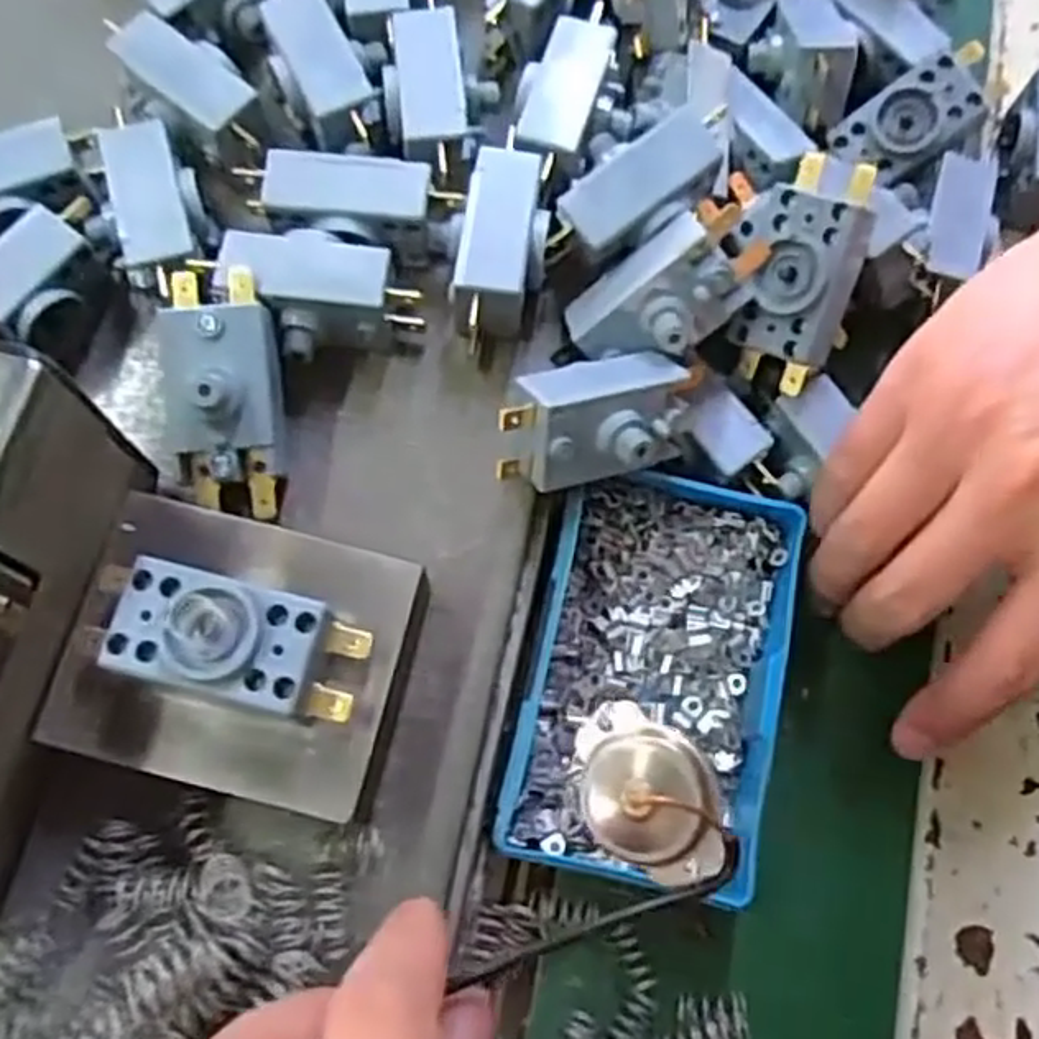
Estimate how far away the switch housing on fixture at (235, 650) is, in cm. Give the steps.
Edge pixels: (98, 583), (370, 655)
True size: about 6.7 cm
Apparent size = sqrt((370 - 98)^2 + (655 - 583)^2) = 281 px
Focal length: about 1010 px
Distance from the camera = focal length * true size / apparent size = 1010 * 6.7 / 281 = 24.1 cm
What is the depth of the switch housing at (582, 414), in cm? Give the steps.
Edge pixels: (499, 422), (690, 375)
True size: about 5.5 cm
Apparent size = sqrt((690 - 499)^2 + (422 - 375)^2) = 197 px
Distance from the camera = focal length * true size / apparent size = 1010 * 5.5 / 197 = 28.2 cm
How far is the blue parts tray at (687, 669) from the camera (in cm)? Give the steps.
Edge pixels: (710, 484), (616, 882)
True size: about 11.8 cm
Apparent size = sqrt((710 - 616)^2 + (882 - 484)^2) = 409 px
Distance from the camera = focal length * true size / apparent size = 1010 * 11.8 / 409 = 29.1 cm
